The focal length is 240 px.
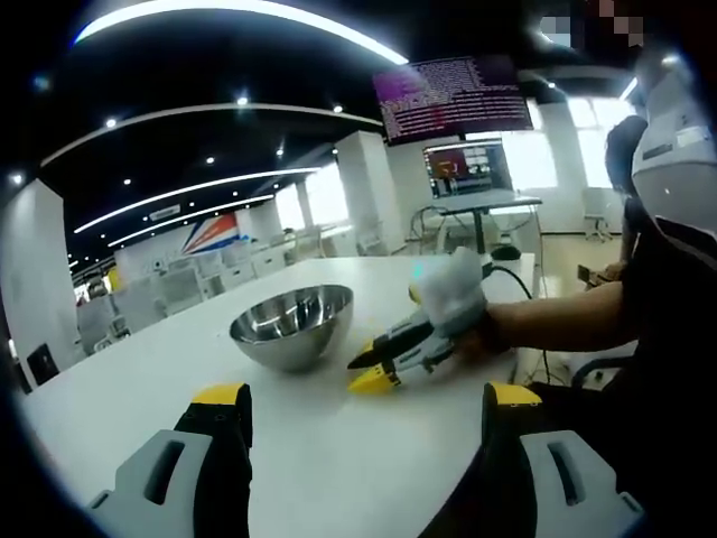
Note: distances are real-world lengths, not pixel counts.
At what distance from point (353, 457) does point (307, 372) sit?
0.177 metres

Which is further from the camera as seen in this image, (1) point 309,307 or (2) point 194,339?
(2) point 194,339

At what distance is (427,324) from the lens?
292 mm

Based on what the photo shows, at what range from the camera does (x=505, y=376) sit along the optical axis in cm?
23.0

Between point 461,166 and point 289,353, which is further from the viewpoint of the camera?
point 461,166

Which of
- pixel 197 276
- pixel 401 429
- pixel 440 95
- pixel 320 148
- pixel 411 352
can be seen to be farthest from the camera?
pixel 320 148

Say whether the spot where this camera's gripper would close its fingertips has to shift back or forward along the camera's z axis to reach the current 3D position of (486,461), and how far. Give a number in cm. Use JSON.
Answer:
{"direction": "back", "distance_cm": 7.0}

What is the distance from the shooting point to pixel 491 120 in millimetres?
685

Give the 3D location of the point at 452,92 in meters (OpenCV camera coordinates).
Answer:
(0.333, -0.716, 0.678)

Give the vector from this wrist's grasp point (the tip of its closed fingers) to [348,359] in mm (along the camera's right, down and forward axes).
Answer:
(-25, 79, 228)

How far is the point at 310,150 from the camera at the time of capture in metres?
4.755

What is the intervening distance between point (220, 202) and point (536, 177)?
7.437m

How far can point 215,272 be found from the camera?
2.187 metres

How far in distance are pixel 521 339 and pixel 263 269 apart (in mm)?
2724

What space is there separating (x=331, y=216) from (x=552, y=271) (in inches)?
179.07

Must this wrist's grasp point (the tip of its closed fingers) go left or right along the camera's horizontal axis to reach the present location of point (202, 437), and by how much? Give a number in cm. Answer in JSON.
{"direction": "left", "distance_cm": 5.3}

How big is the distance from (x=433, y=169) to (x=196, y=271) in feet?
7.465

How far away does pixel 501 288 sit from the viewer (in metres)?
0.463

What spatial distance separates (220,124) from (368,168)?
2764 millimetres

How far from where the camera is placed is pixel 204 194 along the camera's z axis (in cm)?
495.8

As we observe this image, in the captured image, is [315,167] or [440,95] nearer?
[440,95]

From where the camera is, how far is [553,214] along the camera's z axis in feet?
9.822

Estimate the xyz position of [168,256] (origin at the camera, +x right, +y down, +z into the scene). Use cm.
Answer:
(-598.3, -59.2, 528.7)

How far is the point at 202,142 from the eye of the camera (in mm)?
2688

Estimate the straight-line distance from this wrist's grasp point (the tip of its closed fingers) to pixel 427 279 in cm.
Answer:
13.4

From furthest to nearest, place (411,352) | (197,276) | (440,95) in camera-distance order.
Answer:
1. (197,276)
2. (440,95)
3. (411,352)

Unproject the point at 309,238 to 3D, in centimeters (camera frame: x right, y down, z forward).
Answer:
(-71.5, -47.0, 289.4)
